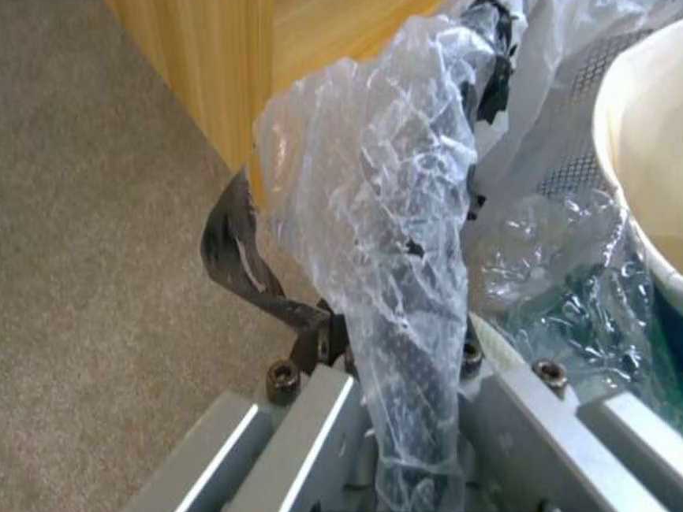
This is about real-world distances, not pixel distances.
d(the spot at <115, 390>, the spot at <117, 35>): 41.8 centimetres
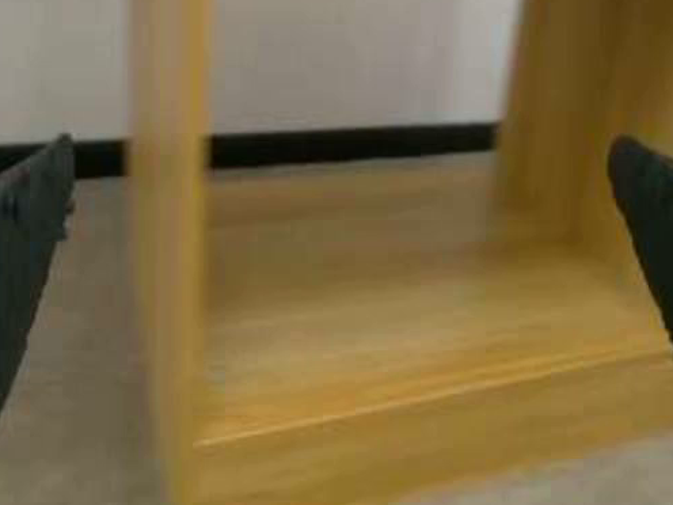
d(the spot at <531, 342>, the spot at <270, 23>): 58.7 centimetres
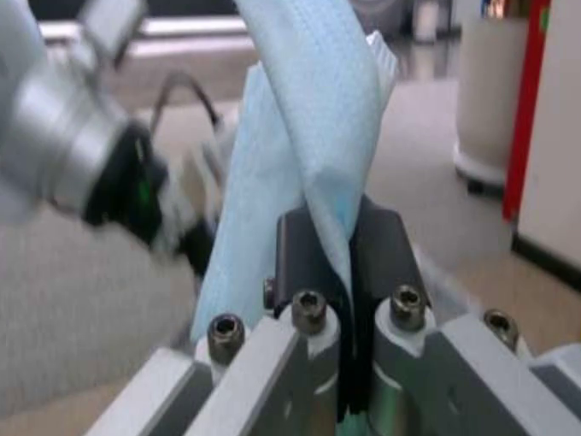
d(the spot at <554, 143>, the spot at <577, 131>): 5.6 centimetres
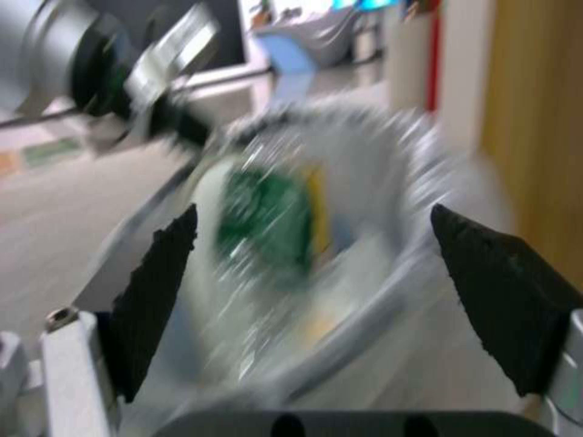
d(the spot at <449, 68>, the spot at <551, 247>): 64.3 centimetres
